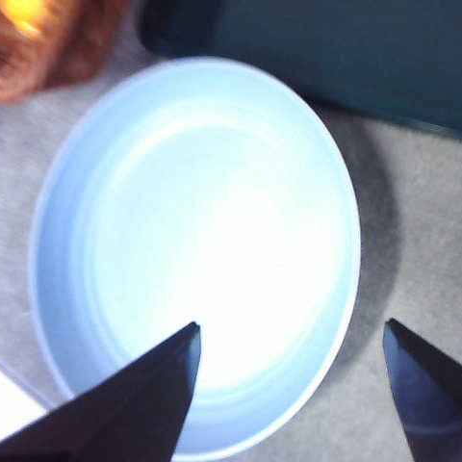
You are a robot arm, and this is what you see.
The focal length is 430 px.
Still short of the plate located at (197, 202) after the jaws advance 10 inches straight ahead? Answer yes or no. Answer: No
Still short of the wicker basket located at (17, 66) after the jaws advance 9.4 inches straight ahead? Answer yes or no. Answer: No
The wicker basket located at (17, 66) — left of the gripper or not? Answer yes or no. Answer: Yes
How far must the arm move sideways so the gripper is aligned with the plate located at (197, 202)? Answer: 0.054 metres left.
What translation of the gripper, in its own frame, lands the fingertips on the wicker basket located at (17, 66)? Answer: 0.142 metres left; 0.069 metres up; 0.136 metres forward.
